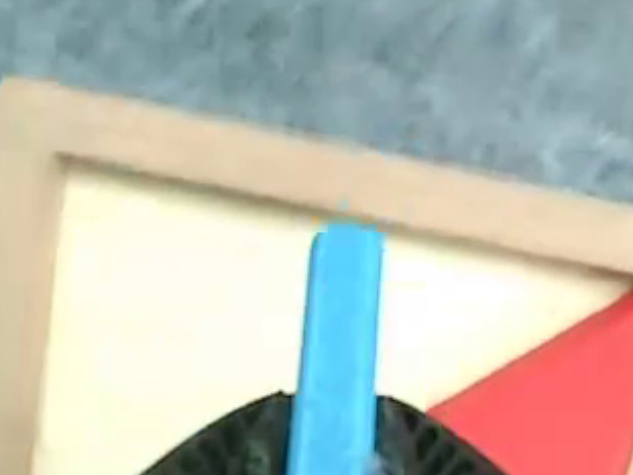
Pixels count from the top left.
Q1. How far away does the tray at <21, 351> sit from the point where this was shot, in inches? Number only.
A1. 6.2

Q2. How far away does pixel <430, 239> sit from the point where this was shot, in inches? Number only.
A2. 5.9

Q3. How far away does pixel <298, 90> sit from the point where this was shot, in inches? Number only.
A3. 5.9

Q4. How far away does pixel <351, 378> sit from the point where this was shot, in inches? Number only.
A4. 4.3

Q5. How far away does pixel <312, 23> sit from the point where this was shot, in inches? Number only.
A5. 5.8

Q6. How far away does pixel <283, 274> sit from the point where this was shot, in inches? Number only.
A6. 6.1

